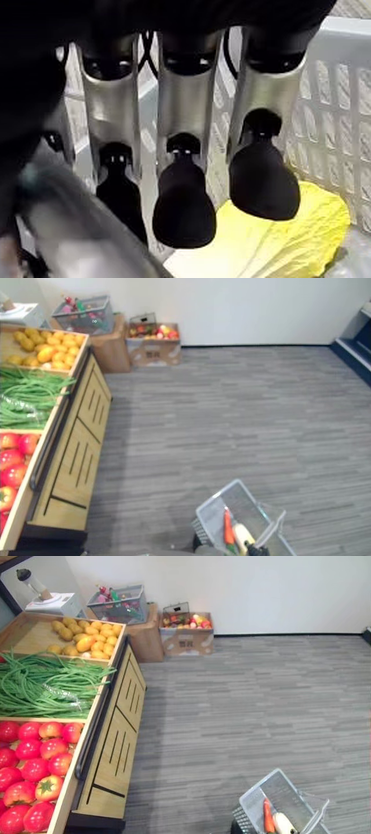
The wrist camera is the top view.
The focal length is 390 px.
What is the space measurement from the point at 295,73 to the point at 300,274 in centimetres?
24.6

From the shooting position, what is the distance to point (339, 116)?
0.300 metres

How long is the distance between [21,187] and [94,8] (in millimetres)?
43

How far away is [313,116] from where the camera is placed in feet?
1.039

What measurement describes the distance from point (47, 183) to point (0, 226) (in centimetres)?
1.4

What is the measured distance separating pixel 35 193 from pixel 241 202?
0.079 meters

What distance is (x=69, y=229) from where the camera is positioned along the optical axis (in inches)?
3.04

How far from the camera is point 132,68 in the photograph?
0.406 ft

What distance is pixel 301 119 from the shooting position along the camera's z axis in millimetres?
327

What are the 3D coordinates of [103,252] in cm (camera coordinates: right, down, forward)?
(-1.6, 2.3, 7.6)

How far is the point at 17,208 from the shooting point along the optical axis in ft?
0.261

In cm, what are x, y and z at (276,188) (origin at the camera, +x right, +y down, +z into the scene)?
(2.9, 1.7, 13.6)

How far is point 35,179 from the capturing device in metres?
0.082

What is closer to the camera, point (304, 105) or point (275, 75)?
point (275, 75)

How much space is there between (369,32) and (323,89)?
0.172ft

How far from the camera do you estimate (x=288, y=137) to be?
34.9 centimetres

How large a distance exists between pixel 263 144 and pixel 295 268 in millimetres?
221

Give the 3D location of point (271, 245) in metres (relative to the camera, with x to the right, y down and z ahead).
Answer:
(0.068, 0.086, 0.322)

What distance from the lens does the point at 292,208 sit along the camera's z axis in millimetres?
140
